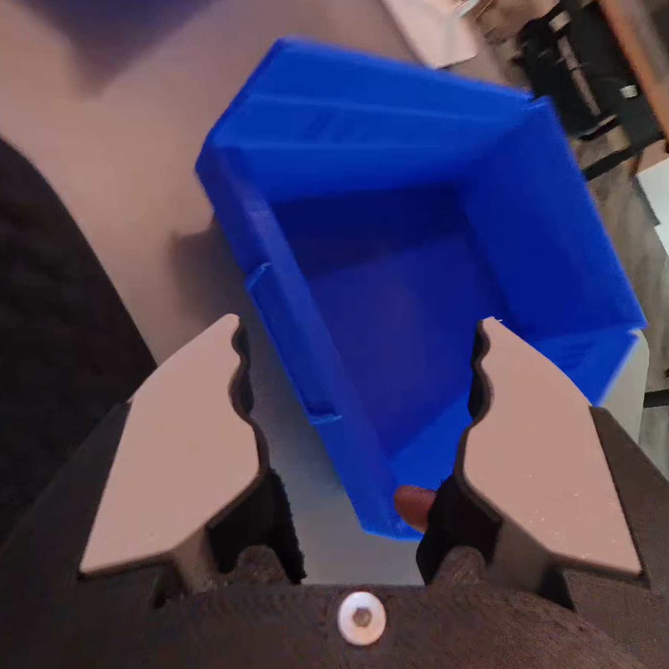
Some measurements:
| which farther the empty bin near (555, 226) or the surface at (609, 23) | The surface at (609, 23) |
| larger camera distance the surface at (490, 194) or the surface at (490, 370) | The surface at (490, 194) |
| the surface at (637, 461) camera range | 7 cm |
| the surface at (15, 401) depth (from camera) | 15 cm |
| closer: the surface at (160, 336) or the surface at (242, 453) | The surface at (242, 453) |
